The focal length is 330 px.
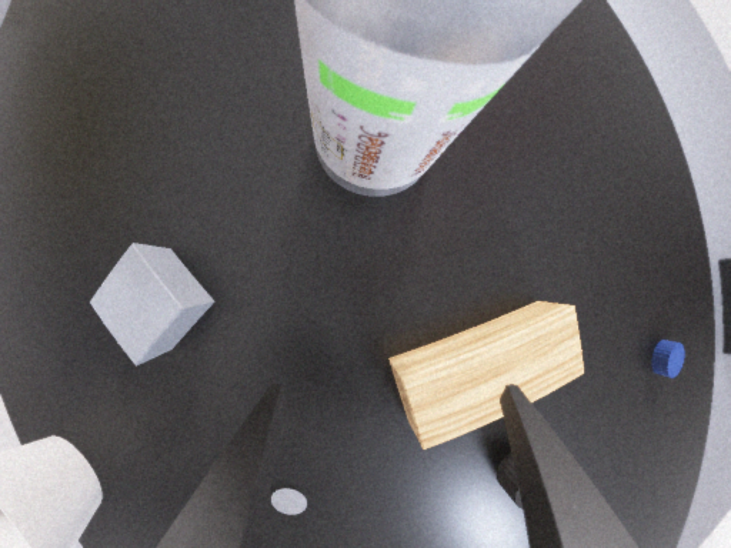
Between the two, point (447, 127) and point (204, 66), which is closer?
point (447, 127)

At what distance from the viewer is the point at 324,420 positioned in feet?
0.53

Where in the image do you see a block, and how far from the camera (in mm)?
(481, 367), 134 mm

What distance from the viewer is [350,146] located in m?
0.10

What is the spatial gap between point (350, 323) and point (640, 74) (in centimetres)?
33.0

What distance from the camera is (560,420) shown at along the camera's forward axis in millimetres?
175

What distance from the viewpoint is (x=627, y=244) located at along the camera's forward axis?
180 mm

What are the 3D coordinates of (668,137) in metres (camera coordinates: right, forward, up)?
(0.271, 0.188, 0.122)

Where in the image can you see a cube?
[150,301]

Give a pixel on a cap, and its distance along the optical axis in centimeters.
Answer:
[667, 358], 16.8 centimeters

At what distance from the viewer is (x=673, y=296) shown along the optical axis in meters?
0.19

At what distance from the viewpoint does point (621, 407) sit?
0.18 metres

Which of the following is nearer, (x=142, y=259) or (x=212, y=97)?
(x=142, y=259)

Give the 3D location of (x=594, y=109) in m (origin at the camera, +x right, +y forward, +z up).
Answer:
(0.167, 0.179, 0.120)

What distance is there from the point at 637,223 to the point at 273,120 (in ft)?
0.83

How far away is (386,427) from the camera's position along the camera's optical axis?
16.5 centimetres

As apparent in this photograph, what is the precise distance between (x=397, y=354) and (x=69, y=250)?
0.692 ft

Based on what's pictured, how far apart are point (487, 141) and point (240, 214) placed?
0.14 m

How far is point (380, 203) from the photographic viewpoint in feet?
0.54

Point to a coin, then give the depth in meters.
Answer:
[289, 500], 0.158 meters

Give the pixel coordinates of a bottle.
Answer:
[407,77]

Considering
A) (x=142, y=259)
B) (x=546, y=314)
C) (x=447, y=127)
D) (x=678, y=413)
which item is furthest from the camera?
(x=678, y=413)
